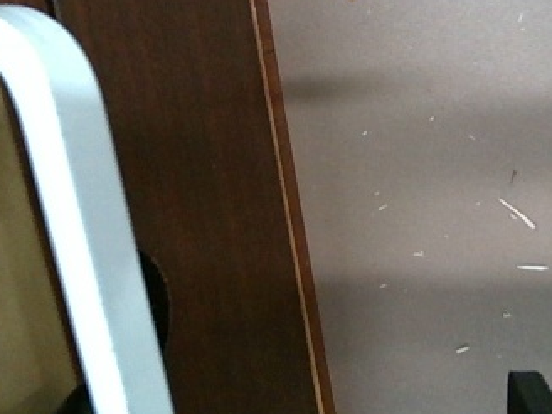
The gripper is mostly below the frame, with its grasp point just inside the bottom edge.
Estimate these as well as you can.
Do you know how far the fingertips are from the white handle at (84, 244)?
0.080 metres.
